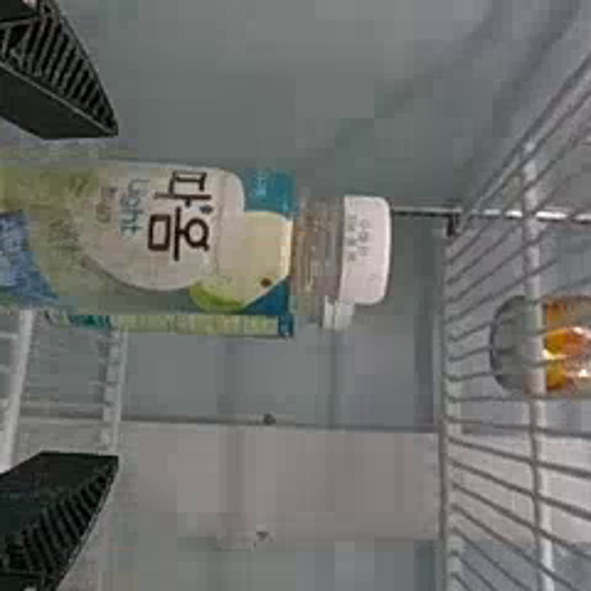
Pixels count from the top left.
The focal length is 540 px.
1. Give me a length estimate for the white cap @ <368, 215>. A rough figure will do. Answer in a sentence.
It's about 4 cm long.
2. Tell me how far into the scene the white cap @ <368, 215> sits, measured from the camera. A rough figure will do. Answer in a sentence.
Its depth is about 19 cm.
